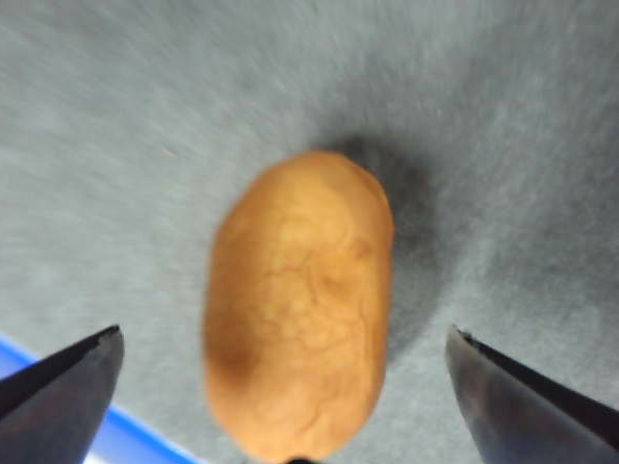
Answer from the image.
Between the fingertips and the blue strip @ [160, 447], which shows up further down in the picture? The blue strip @ [160, 447] is further down in the picture.
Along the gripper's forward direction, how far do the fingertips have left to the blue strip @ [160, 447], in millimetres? About 53 mm.
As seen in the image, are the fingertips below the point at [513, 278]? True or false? True.
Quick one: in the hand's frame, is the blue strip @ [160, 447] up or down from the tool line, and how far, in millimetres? Shift 80 mm down.
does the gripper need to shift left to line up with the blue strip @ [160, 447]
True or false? True.
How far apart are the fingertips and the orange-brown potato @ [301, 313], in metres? About 0.013 m straight-line.
